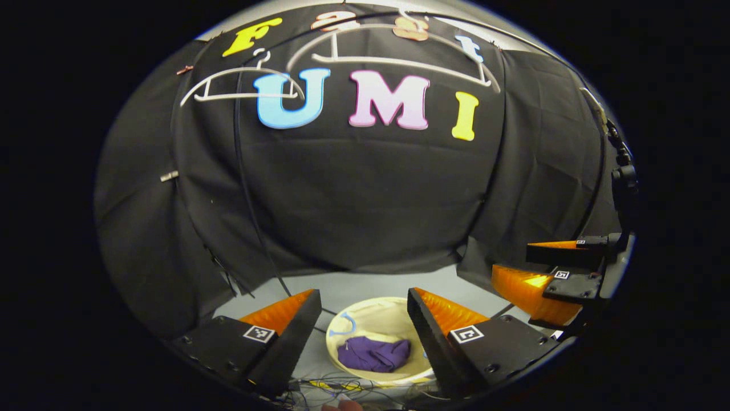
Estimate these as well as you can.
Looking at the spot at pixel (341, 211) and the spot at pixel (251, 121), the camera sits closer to the spot at pixel (251, 121).
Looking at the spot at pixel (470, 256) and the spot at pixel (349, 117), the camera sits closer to the spot at pixel (349, 117).
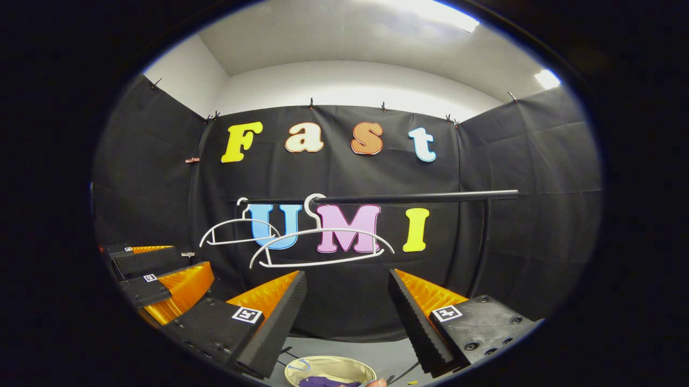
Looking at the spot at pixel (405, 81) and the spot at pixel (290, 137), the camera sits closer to the spot at pixel (290, 137).
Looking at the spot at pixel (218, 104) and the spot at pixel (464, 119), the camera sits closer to the spot at pixel (218, 104).
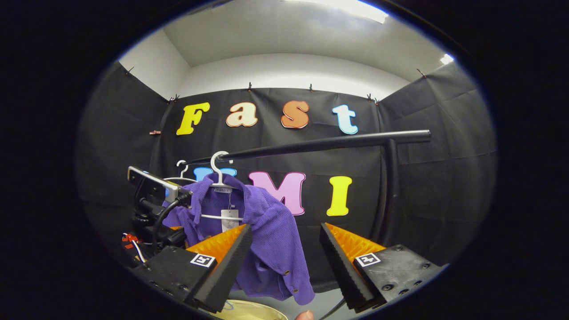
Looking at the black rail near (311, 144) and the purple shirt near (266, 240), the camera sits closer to the black rail.
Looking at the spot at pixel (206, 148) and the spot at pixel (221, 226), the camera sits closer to the spot at pixel (221, 226).
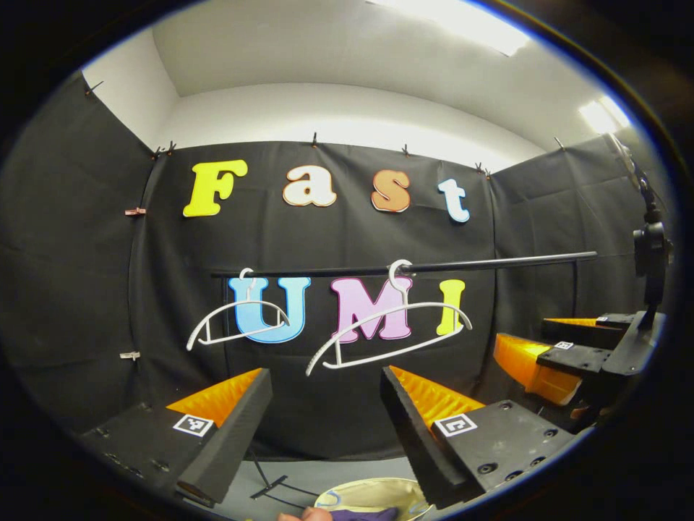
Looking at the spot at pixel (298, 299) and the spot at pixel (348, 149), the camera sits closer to the spot at pixel (298, 299).
